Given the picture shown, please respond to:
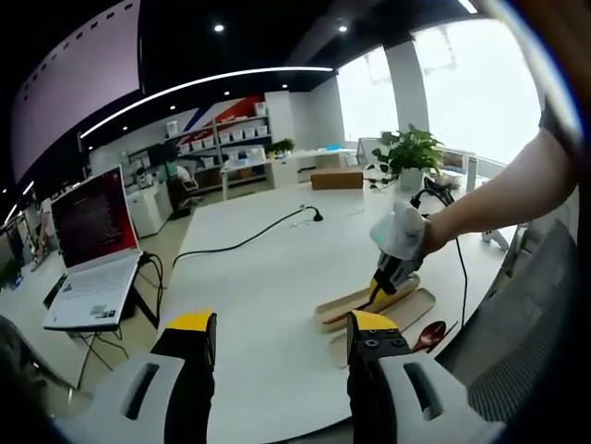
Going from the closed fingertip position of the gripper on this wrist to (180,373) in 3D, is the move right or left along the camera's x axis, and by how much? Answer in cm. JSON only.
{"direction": "left", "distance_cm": 3.7}

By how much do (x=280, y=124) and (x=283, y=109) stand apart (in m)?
0.474

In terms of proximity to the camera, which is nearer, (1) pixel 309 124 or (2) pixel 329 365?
(2) pixel 329 365

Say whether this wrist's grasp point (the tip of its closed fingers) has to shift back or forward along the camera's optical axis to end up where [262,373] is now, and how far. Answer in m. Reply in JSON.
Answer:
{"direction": "forward", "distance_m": 0.117}

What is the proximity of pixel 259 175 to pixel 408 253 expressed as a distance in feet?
16.367

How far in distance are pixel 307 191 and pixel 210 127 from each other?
493.4cm

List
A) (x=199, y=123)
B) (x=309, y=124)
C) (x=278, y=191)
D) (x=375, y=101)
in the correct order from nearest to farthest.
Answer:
(x=278, y=191)
(x=375, y=101)
(x=199, y=123)
(x=309, y=124)

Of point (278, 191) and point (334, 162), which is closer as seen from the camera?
point (278, 191)

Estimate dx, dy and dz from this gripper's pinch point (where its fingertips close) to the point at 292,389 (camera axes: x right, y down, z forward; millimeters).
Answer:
(5, 190, 86)

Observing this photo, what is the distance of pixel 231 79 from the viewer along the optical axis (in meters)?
3.818

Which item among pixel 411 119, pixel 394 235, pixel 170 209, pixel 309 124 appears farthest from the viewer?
pixel 309 124

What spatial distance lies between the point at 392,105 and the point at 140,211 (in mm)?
4940

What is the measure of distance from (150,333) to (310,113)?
621.6cm

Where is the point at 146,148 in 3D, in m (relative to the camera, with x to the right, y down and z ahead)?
(-4.256, -2.261, 4.267)

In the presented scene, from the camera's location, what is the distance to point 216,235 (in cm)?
73.5

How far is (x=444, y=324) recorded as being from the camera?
0.238m

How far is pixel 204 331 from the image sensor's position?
7.9cm

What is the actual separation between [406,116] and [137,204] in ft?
16.018

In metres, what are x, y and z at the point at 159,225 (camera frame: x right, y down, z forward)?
(-2.573, -0.001, 3.206)

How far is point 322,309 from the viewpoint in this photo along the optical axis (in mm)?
336

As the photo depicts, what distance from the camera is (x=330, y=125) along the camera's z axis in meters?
4.688

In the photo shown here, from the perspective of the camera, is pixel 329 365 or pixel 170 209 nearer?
pixel 329 365

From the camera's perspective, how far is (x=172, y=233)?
2958 mm

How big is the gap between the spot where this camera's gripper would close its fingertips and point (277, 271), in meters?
0.369

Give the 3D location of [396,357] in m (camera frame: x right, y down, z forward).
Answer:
(0.044, 0.055, 0.058)

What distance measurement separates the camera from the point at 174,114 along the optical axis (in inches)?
169.28

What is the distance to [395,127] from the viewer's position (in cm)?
280.0
